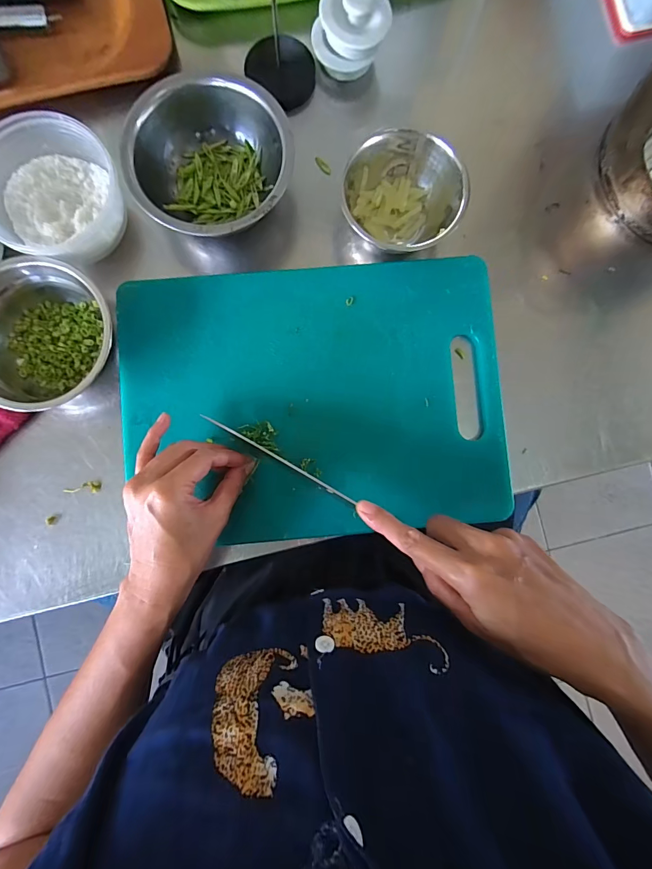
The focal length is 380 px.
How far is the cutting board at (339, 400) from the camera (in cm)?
34.6
